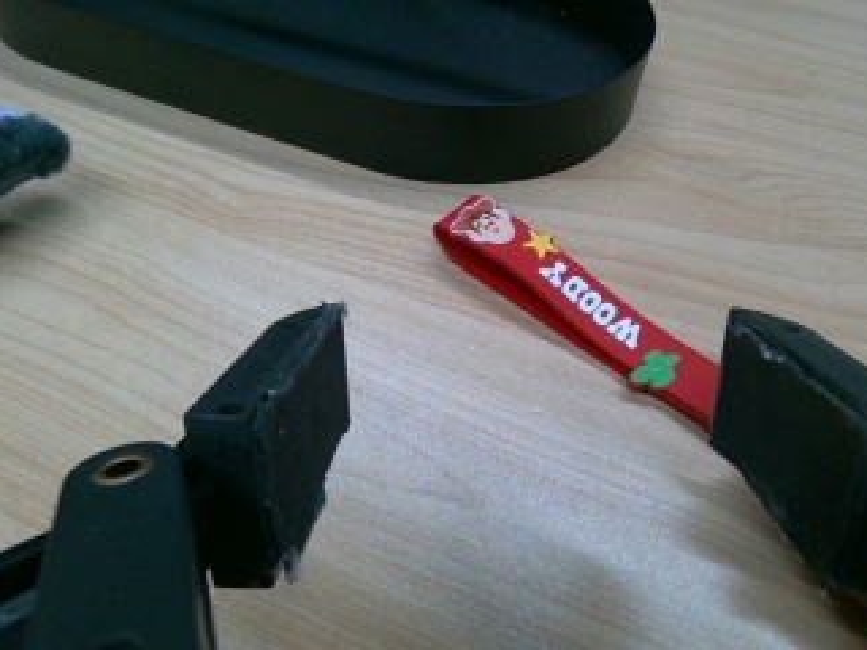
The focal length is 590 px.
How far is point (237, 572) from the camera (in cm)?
7.2
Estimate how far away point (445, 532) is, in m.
0.127
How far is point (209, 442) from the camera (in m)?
0.066
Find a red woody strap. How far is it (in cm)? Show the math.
Position in the image: (581, 310)
Edge pixels: (565, 337), (604, 281)
Apparent size = √((604 − 565)² + (337 − 281)²) = 68 px
Actual size ≈ 1.9 cm
Depth = focal length × actual size ÷ apparent size = 590 × 1.9 ÷ 68 = 16.5 cm
